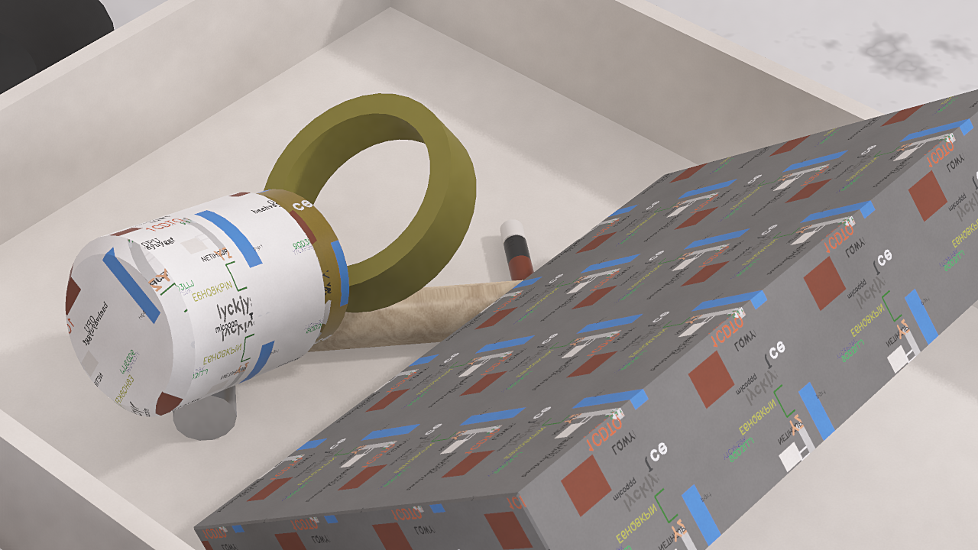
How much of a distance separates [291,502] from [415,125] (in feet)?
0.727

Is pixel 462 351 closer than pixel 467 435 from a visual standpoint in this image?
No

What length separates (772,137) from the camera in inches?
42.17

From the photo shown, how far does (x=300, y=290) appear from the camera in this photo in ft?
3.031

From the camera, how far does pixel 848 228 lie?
0.799 meters

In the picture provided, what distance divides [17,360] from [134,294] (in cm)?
14.2

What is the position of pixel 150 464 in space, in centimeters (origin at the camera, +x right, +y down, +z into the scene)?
(-14.3, 8.0, 95.8)

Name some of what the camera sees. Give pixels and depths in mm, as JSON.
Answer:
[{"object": "jar", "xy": [205, 299], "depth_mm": 886}]

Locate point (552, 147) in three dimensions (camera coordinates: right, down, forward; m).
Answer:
(0.032, -0.064, 1.127)

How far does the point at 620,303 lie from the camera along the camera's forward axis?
852 mm

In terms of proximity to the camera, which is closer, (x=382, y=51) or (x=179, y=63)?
(x=179, y=63)

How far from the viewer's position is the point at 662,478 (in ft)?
2.405

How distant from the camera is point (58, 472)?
33.64 inches

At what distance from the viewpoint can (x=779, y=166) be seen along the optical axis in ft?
3.048

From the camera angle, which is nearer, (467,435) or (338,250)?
(467,435)

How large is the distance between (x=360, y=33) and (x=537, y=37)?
10.6cm

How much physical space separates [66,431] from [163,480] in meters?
0.053

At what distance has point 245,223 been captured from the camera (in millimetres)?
920
